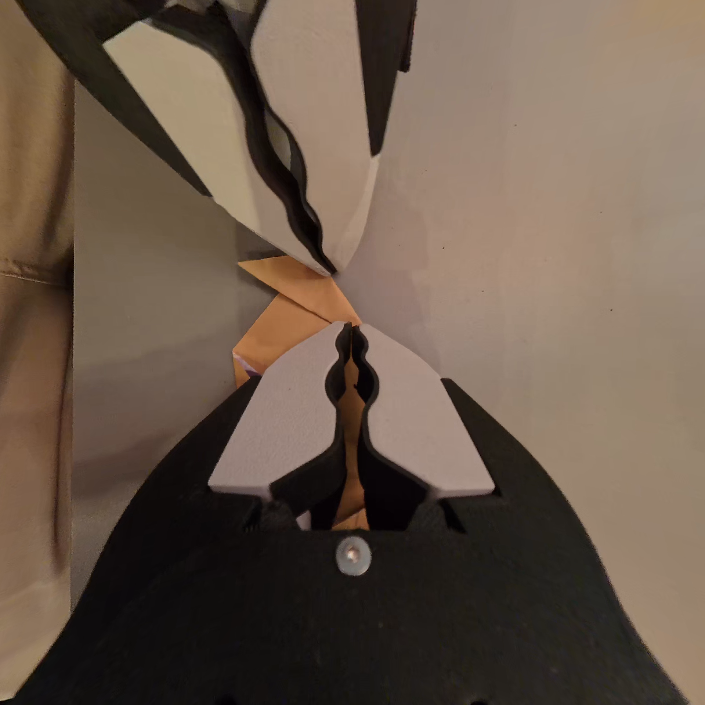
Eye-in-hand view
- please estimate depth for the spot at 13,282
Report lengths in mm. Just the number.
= 149
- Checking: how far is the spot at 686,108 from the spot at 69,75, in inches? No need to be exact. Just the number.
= 14
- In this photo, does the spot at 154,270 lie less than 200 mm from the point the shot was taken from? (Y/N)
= Y
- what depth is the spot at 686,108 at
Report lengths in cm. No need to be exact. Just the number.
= 18
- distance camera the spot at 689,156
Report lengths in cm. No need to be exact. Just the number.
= 18
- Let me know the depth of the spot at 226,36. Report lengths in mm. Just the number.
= 77
